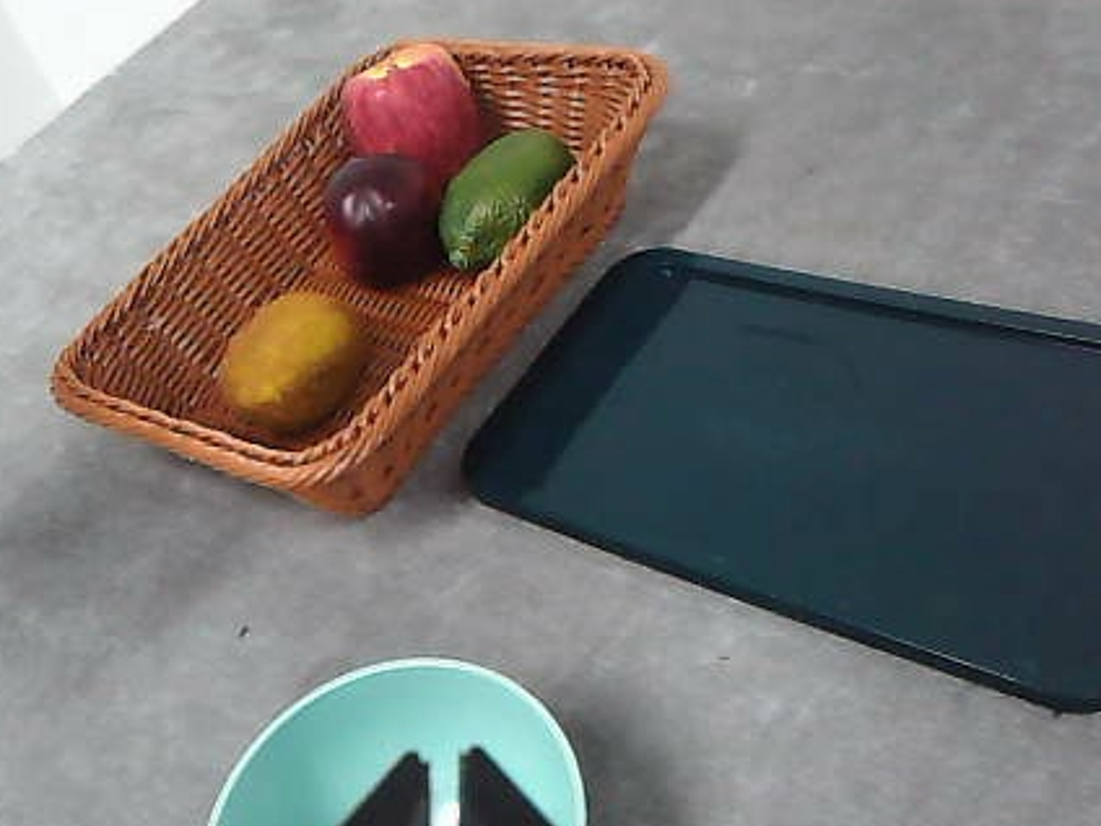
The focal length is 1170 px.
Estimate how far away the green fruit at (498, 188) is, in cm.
55.5
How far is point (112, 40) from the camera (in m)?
1.325
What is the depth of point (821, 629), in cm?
40.7
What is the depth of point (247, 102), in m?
0.793
